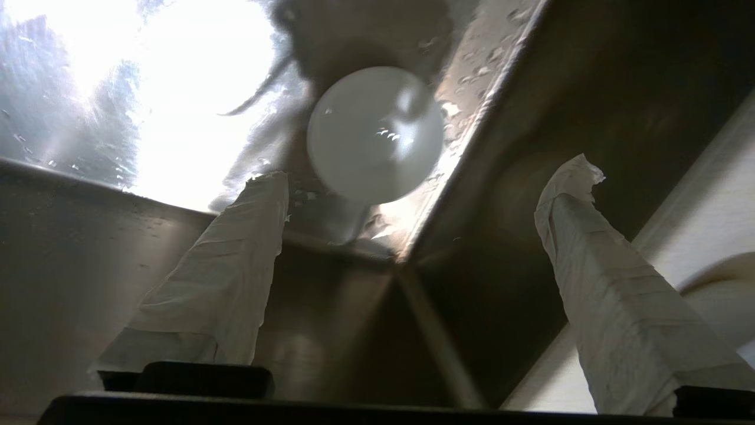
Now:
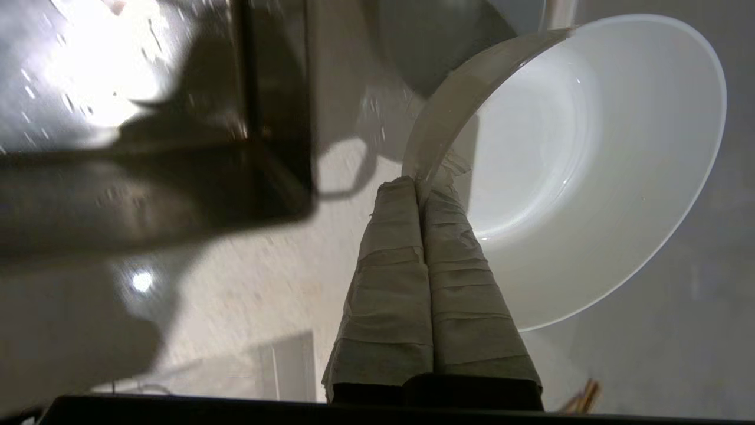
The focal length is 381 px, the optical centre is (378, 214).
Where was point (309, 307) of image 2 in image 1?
out of view
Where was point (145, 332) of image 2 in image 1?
out of view
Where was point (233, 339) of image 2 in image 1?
out of view
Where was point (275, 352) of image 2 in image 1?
out of view
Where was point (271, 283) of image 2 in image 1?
out of view
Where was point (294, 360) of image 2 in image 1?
out of view
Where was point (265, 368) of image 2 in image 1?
out of view
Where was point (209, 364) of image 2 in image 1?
out of view
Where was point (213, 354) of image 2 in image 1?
out of view
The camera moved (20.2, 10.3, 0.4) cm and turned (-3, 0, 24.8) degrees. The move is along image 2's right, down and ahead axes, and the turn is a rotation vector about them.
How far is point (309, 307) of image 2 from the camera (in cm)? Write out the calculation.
In image 1: out of view, so can't triangulate
Depth by eye ≈ 31.7 cm
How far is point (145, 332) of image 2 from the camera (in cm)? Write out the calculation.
In image 1: out of view, so can't triangulate
Depth by eye ≈ 26.2 cm
